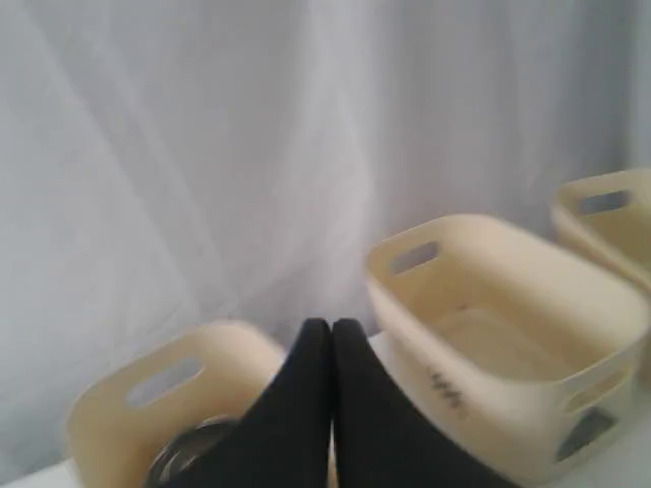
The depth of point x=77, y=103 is 45 centimeters.
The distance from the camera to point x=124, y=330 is 57 centimeters.
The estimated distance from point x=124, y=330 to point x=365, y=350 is 53 centimeters.
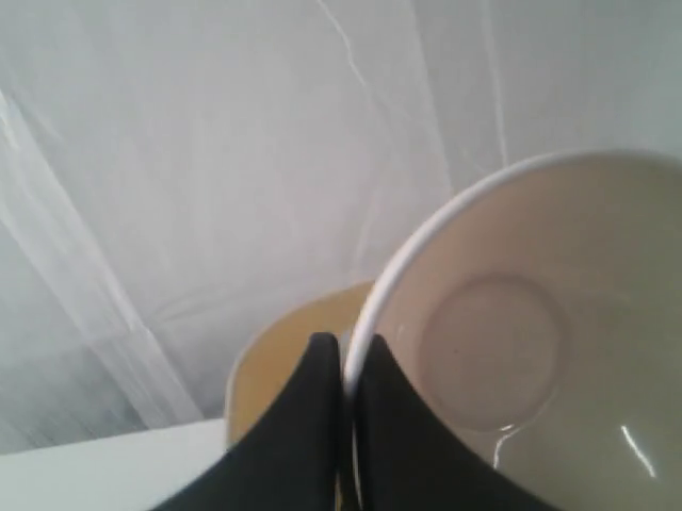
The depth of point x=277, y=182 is 41 centimeters.
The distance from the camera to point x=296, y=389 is 9 centimeters.
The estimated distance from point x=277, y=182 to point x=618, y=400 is 30 centimeters.
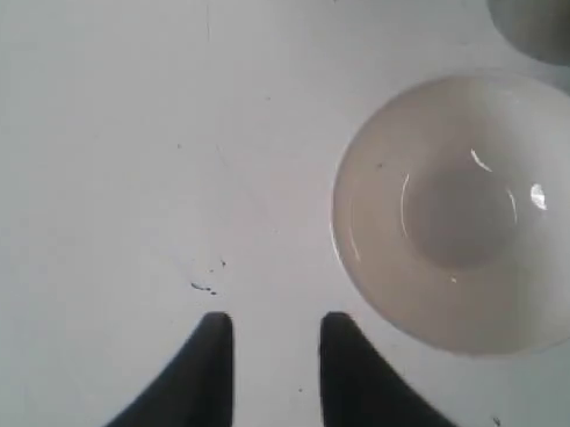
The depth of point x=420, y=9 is 30 centimeters.
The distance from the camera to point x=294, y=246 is 29 centimeters.
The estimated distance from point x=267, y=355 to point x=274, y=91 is 23 centimeters.
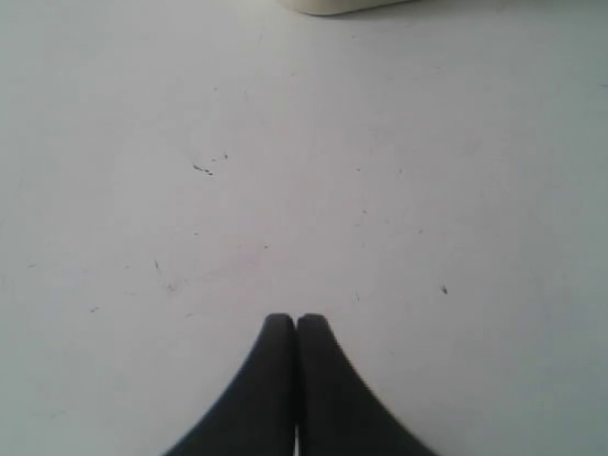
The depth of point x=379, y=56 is 41 centimeters.
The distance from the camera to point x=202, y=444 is 7 centimeters.
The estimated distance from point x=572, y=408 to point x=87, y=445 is 20 centimeters.
